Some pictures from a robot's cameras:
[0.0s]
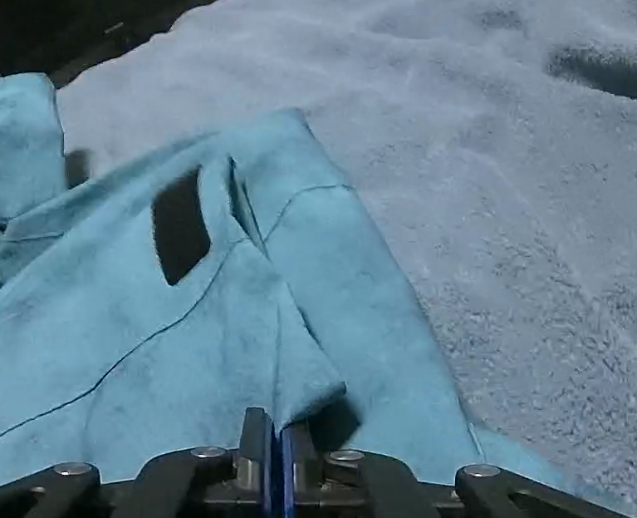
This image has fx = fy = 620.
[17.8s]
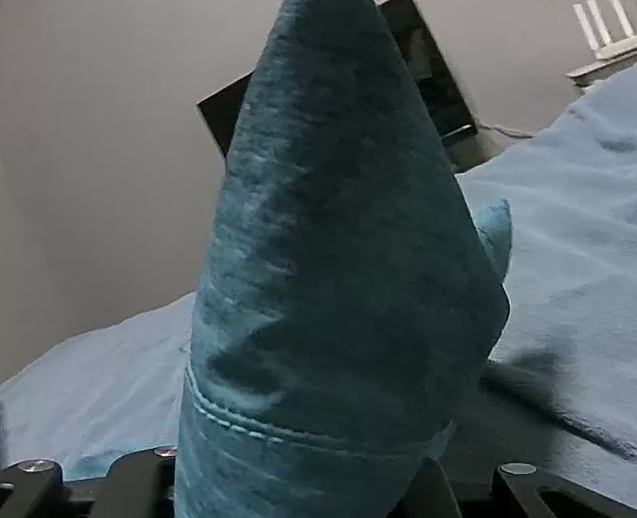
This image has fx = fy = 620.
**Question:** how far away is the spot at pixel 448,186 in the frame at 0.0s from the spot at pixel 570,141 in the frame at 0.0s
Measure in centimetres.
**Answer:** 5.8 cm.

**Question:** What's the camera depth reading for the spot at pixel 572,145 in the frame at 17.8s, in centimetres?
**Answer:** 64.7 cm.

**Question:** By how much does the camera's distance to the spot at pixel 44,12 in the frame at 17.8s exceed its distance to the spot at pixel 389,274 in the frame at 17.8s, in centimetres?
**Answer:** 212.9 cm.

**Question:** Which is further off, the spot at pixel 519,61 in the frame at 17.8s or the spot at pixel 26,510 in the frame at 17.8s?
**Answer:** The spot at pixel 519,61 in the frame at 17.8s.

